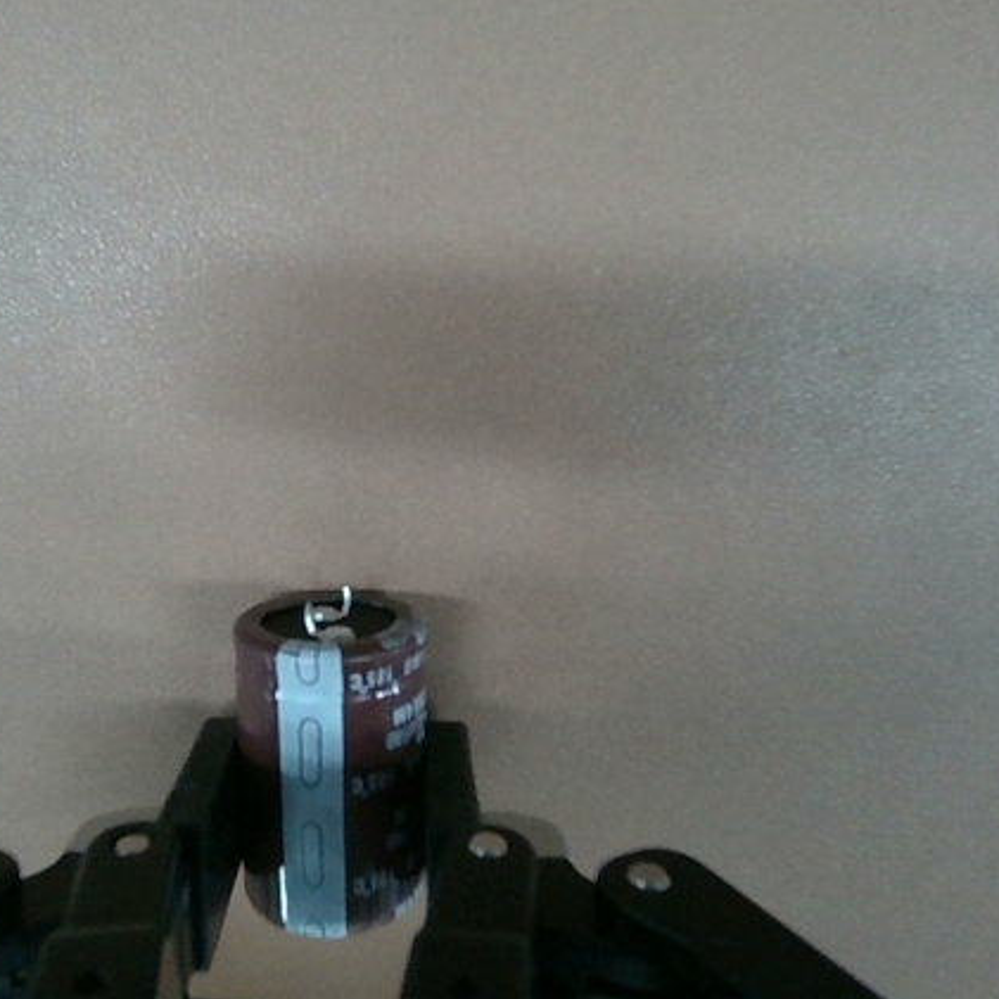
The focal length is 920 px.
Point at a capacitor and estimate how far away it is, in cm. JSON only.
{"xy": [331, 696], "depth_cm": 13.6}
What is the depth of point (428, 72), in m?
0.145
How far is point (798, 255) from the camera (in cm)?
15.0
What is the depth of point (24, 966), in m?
0.106
